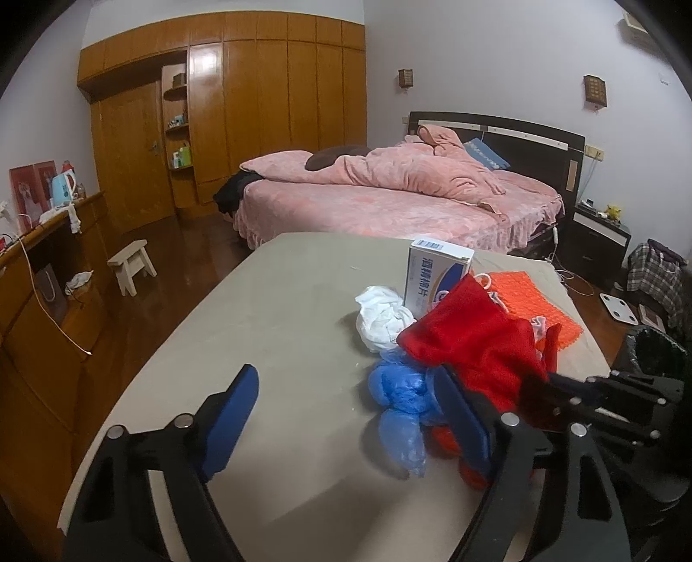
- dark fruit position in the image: no dark fruit in view
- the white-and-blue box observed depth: 233 millimeters
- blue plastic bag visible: true
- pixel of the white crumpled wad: <381, 316>
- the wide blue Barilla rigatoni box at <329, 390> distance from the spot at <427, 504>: not visible
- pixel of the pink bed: <389, 195>
